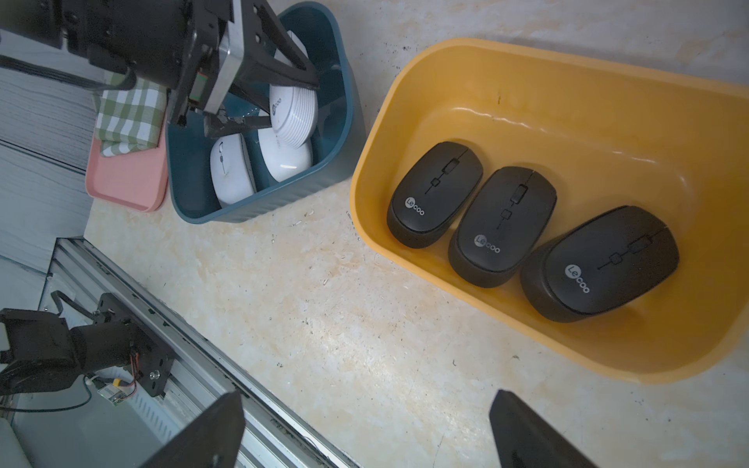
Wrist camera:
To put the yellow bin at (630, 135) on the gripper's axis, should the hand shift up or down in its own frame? Up.
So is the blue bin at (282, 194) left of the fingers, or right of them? Left.
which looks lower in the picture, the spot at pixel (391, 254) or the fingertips The fingertips.
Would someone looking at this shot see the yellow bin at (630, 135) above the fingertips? Yes.
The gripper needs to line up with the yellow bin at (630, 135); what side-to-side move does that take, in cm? Right 19 cm.
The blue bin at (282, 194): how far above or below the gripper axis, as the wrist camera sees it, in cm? Up 1 cm.
